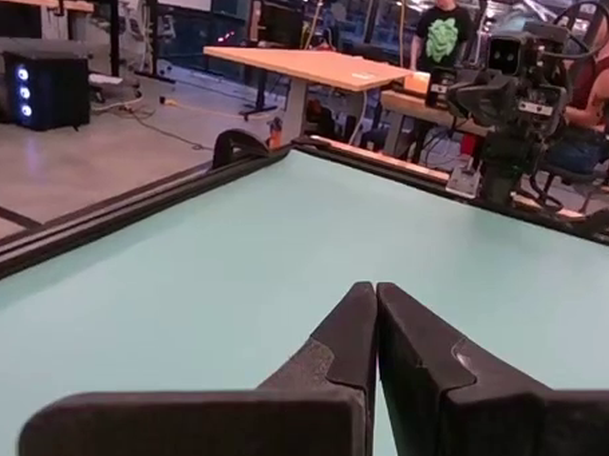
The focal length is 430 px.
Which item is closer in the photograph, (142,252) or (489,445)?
(489,445)

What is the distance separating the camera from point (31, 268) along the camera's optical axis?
0.396 m

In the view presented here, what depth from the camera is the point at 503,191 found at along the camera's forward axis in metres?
0.700

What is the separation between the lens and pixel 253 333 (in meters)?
0.371

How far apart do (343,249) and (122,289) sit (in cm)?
25.1

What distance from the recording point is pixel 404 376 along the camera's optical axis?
76mm

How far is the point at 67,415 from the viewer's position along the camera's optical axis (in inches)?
1.45

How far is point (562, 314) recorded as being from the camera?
471 millimetres

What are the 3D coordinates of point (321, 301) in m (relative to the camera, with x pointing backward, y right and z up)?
(-0.429, 0.018, -0.073)

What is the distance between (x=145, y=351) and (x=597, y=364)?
41.3 centimetres

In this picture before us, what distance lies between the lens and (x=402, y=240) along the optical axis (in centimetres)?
58.0

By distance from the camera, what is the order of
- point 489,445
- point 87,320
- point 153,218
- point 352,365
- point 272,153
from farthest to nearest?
1. point 272,153
2. point 153,218
3. point 87,320
4. point 352,365
5. point 489,445

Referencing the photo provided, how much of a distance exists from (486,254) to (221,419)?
0.601 meters

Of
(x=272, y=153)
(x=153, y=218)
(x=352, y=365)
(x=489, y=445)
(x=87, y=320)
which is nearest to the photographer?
(x=489, y=445)

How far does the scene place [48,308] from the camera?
0.356 meters

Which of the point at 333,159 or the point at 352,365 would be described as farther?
the point at 333,159

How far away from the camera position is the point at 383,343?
89 millimetres

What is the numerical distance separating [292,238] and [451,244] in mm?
228

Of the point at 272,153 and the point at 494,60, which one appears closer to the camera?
the point at 494,60

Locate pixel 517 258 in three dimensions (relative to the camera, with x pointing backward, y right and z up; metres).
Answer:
(-0.580, 0.295, -0.043)

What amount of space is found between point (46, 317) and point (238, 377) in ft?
0.520

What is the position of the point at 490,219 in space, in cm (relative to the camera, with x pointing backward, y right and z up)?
(-69.6, 30.8, 1.3)

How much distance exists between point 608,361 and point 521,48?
376 millimetres
